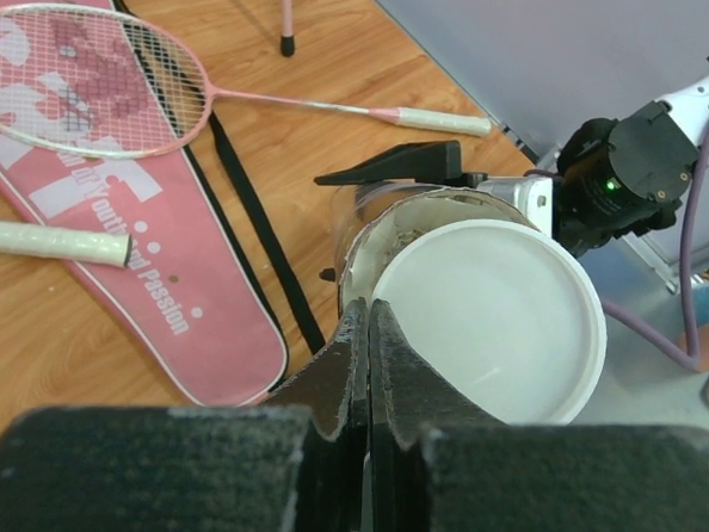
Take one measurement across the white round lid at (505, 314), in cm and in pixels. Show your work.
Real size ≈ 6.2 cm
Opposite edges: (419, 238), (591, 391)
Size in the image = √((591 - 419)² + (391 - 238)²) = 230 px
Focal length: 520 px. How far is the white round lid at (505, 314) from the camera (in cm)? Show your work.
Distance from the camera = focal length · real size / size in the image = 520 · 6.2 / 230 = 14.0 cm
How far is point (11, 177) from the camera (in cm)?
45.5
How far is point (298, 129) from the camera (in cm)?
64.8
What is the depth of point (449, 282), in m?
0.146
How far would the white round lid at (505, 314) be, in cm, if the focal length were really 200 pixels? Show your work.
Distance from the camera = focal length · real size / size in the image = 200 · 6.2 / 230 = 5.4 cm
